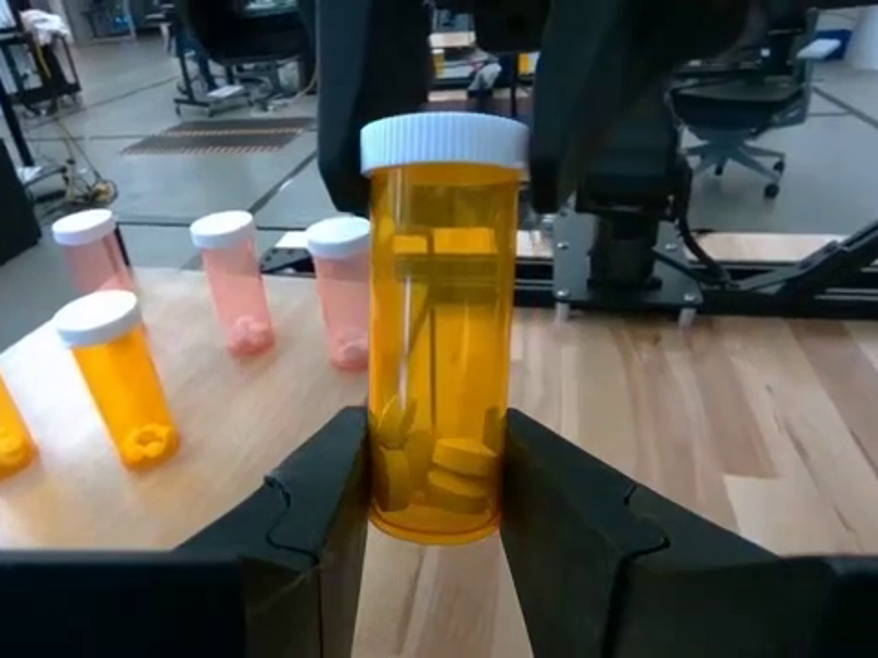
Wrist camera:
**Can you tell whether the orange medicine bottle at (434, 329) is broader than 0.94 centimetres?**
yes

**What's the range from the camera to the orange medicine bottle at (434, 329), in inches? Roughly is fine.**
4 inches

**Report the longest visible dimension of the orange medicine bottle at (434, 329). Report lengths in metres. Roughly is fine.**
0.06 metres

